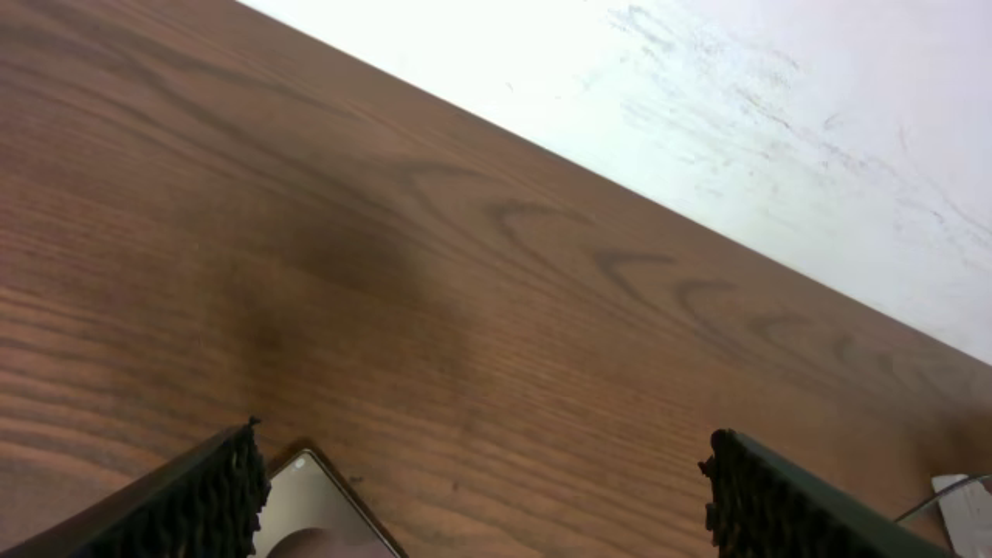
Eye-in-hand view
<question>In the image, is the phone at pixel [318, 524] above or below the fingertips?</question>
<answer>The phone at pixel [318, 524] appears below the fingertips in the image.</answer>
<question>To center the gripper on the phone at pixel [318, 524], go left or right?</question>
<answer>Pretty sure it's left.</answer>
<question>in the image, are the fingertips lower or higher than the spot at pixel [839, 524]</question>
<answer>The fingertips are higher in the image.</answer>
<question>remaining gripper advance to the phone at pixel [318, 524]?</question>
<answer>The phone at pixel [318, 524] is 111 millimetres ahead.</answer>
